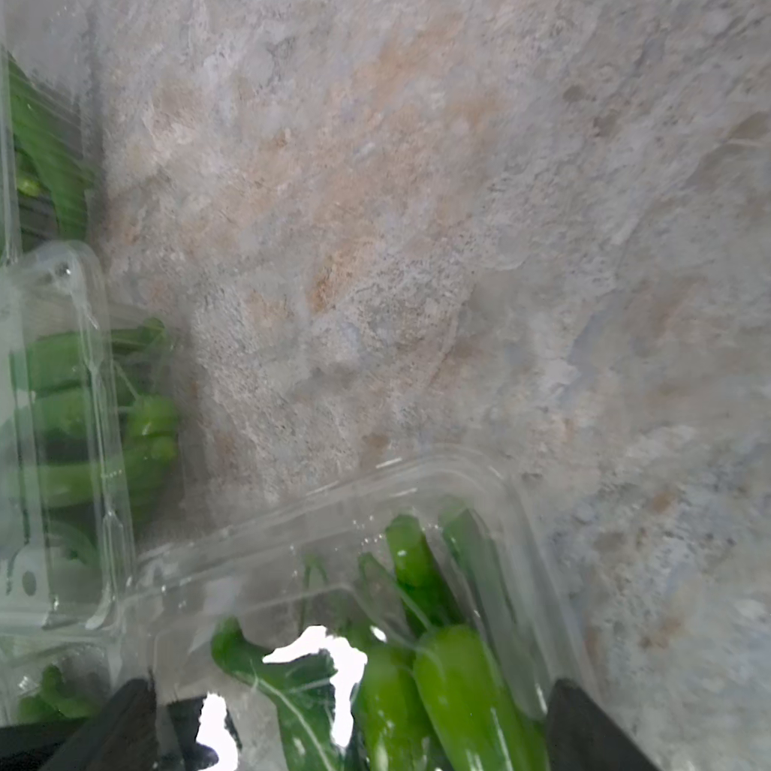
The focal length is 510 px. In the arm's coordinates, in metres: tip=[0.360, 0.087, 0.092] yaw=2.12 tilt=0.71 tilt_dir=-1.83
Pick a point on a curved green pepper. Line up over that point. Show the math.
Curved green pepper: at (492, 742)
Spot straight below the gripper: (485, 593)
Gap right in the picture ≈ 0.012 m
Gap up in the picture ≈ -0.024 m
Picture right, in the arm's axes = (cos(yaw), sin(yaw)) = (cos(2.12), sin(2.12)) = (-0.522, 0.853)
Picture up, in the arm's axes = (-sin(yaw), cos(yaw)) = (-0.853, -0.522)
Move = gap right * picture right + gap up * picture up = 0.012 * (-0.522, 0.853) + (-0.024) * (-0.853, -0.522) = (0.014, 0.023) m
Goal = tip + move = (0.360, 0.087) + (0.014, 0.023) = (0.374, 0.110) m
Distance to move = sqrt(0.014^2 + 0.023^2) = 0.027 m
Lined up already (within 0.02 m)? 0.027 >= 0.02, so no
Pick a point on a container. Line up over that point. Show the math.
Container: at (11, 392)
Spot straight below the gripper: (485, 593)
Gap right in the picture ≈ -0.142 m
Gap up in the picture ≈ 0.060 m
Picture right, in the arm's axes = (cos(yaw), sin(yaw)) = (cos(2.12), sin(2.12)) = (-0.522, 0.853)
Picture up, in the arm's axes = (-sin(yaw), cos(yaw)) = (-0.853, -0.522)
Move = gap right * picture right + gap up * picture up = -0.142 * (-0.522, 0.853) + 0.060 * (-0.853, -0.522) = (0.023, -0.152) m
Goal = tip + move = (0.360, 0.087) + (0.023, -0.152) = (0.383, -0.065) m
Distance to move = sqrt(0.023^2 + (-0.152)^2) = 0.154 m
Lined up already (within 0.02 m)? 0.154 >= 0.02, so no
